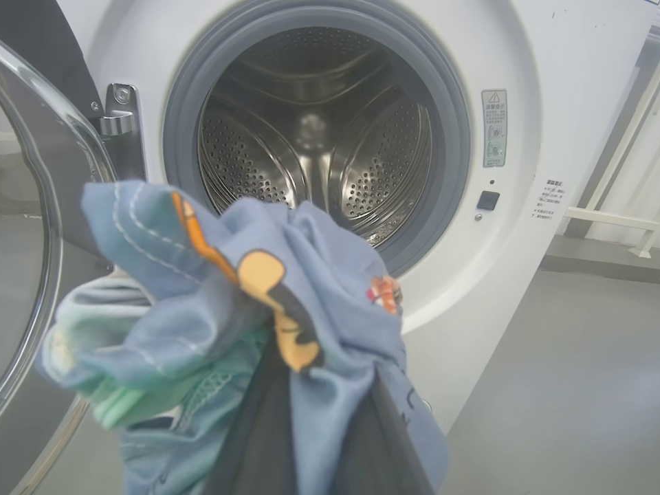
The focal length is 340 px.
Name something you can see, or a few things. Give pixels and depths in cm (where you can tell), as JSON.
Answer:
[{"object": "gasket", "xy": [182, 137], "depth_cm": 32.6}, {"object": "blue garment", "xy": [327, 275]}, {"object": "drum", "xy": [313, 131], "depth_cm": 41.2}]

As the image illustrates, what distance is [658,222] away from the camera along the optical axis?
1.389 m

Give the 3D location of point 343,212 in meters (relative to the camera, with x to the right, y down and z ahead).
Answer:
(0.017, -0.044, 0.435)

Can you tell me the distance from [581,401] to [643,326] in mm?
577

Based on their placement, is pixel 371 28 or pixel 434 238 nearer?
pixel 371 28

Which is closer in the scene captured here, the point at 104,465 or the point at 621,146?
the point at 104,465

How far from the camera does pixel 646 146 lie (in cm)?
128.3

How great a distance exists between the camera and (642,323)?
110.2 centimetres

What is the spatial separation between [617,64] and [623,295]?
1.312m

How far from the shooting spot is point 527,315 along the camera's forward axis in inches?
40.58

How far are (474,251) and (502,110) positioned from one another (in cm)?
16.6

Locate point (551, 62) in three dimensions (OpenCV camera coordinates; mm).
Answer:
(207, -173, 308)

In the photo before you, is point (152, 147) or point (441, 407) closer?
point (152, 147)

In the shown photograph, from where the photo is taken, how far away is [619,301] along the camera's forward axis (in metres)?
1.215

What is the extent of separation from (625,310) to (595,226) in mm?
510

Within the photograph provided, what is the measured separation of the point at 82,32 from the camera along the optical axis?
0.273 m

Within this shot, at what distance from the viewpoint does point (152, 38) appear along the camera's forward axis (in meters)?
0.283

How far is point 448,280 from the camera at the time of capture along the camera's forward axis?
0.439m
